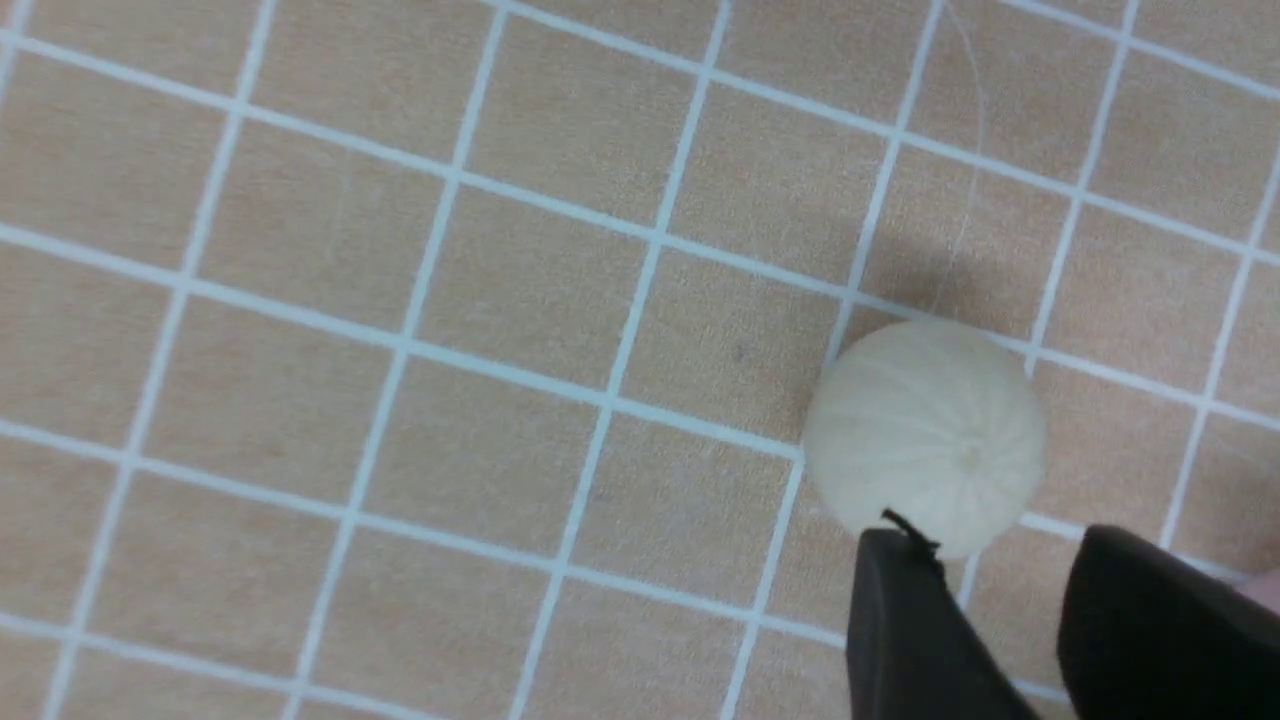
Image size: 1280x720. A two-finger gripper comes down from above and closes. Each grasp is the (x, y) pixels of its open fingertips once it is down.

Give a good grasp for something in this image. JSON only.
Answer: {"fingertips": [[877, 580], [931, 275]]}

